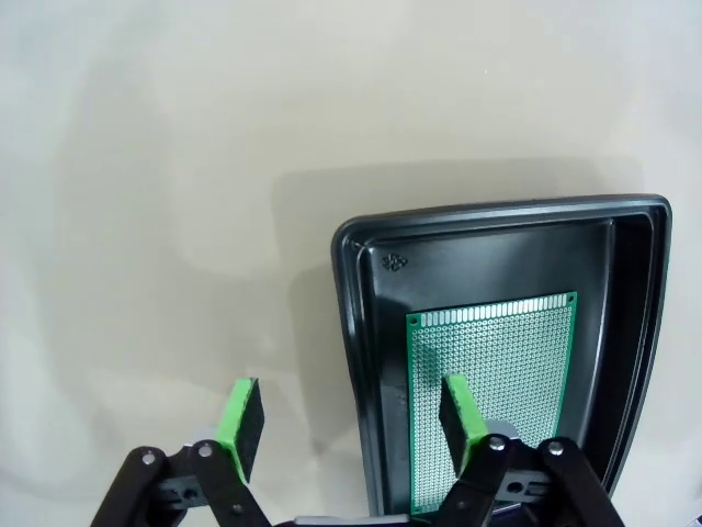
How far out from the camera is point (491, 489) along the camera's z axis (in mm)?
83

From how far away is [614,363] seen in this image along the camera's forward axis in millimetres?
159

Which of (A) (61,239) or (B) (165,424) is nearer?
(A) (61,239)

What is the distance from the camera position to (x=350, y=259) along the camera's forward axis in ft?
0.388

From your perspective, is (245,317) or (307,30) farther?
(245,317)

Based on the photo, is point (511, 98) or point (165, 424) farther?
point (165, 424)

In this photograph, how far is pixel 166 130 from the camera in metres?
0.133

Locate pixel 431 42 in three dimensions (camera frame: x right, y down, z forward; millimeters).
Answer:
(30, -86, 131)

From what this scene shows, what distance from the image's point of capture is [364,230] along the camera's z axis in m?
0.116

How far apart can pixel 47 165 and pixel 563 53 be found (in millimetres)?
226

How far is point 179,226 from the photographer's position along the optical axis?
14.3 centimetres

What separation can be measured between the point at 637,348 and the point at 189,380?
202mm

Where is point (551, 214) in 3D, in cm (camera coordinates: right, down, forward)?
(6.7, -1.8, 12.0)

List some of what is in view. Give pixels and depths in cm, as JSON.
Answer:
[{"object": "perforated board", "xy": [506, 374], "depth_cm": 16.7}]

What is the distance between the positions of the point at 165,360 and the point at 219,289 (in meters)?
0.044

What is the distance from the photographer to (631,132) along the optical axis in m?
0.143

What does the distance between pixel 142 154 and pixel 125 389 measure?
107 mm

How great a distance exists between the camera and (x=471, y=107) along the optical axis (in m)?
0.138
